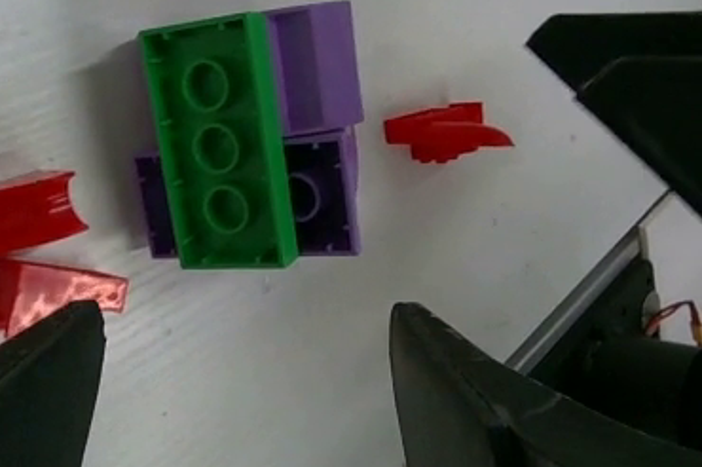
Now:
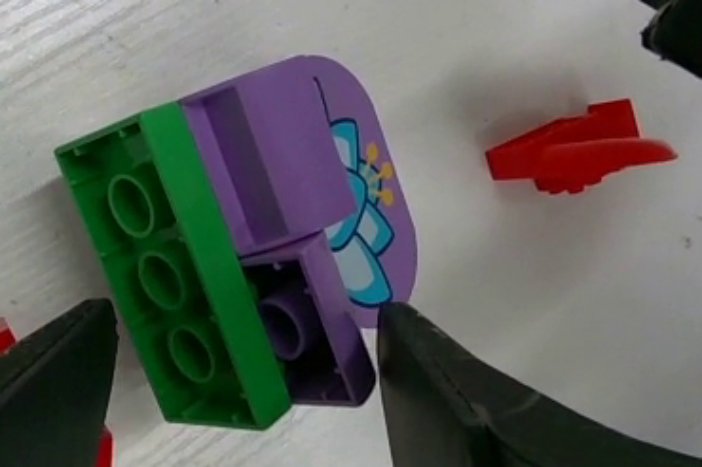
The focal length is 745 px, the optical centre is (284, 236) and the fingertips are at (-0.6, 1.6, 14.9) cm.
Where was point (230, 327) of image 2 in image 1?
[275, 187]
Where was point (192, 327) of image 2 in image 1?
[233, 187]
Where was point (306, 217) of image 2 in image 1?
[337, 115]
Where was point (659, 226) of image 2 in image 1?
[478, 208]
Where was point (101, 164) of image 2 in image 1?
[172, 51]
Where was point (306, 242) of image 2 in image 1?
[340, 131]
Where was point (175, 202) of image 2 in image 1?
[258, 86]
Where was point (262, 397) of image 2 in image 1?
[287, 245]
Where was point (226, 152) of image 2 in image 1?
[284, 59]
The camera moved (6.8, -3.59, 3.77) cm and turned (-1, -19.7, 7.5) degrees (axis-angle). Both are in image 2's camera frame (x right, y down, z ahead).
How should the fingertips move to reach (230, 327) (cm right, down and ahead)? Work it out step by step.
In image 1: (275, 187)
Lens distortion: small
With the camera's turn undone = (275, 187) rotated by (1, 19.7, -7.5) degrees = (532, 155)
Shift in x = 532 - 230 = 302 px
Pixels from centre = 532 - 284 = 248 px
Depth = (focal length * move right - pixels from centre * move ahead) / shift = (745 * 6.8 - 248 * 3.77) / 302 = (5066 - 934.96) / 302 = 4131.04 / 302 = 13.7 cm
Right of the camera = (x - centre x) * depth / focal length = (230 - 284) * 13.7 / 745 = -1.0 cm
Down from the camera = (y - centre y) * depth / focal length = (327 - 236) * 13.7 / 745 = 1.7 cm
Offset = (right, down, depth) - fingertips = (-1.0, 1.7, 13.7) - (-0.6, 1.6, 14.9) = (-0.4, 0.1, -1.2) cm
Would the fingertips close on that exact spot? yes
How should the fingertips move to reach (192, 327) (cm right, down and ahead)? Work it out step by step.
In image 1: (233, 187)
Lens distortion: small
With the camera's turn undone = (233, 187) rotated by (1, 19.7, -7.5) degrees = (487, 162)
Shift in x = 487 - 192 = 295 px
Pixels from centre = 487 - 284 = 203 px
Depth = (focal length * move right - pixels from centre * move ahead) / shift = (745 * 6.8 - 203 * 3.77) / 295 = (5066 - 765.31) / 295 = 4300.69 / 295 = 14.6 cm
Right of the camera = (x - centre x) * depth / focal length = (192 - 284) * 14.6 / 745 = -1.8 cm
Down from the camera = (y - centre y) * depth / focal length = (327 - 236) * 14.6 / 745 = 1.8 cm
Offset = (right, down, depth) - fingertips = (-1.8, 1.8, 14.6) - (-0.6, 1.6, 14.9) = (-1.2, 0.2, -0.3) cm
Would the fingertips close on that exact spot? yes
